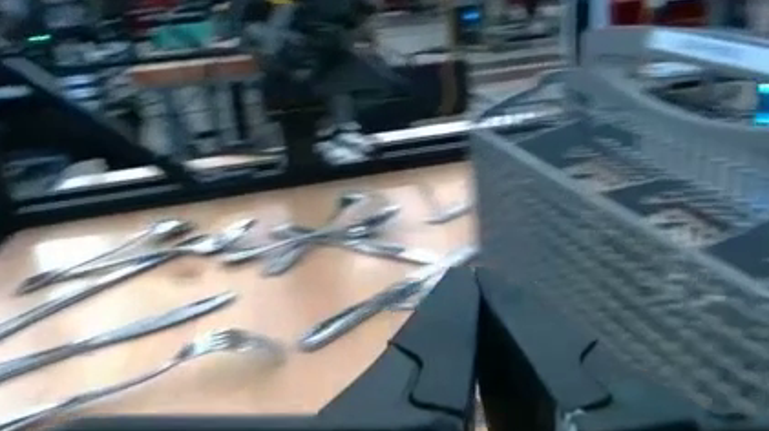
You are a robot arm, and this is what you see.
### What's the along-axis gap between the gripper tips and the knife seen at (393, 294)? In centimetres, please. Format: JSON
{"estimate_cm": 33.4}

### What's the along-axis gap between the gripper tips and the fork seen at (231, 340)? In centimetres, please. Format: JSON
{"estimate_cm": 25.5}

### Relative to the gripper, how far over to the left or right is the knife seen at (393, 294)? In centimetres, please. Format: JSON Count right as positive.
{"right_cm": -3.2}

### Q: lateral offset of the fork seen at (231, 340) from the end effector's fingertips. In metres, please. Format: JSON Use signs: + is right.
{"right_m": -0.141}

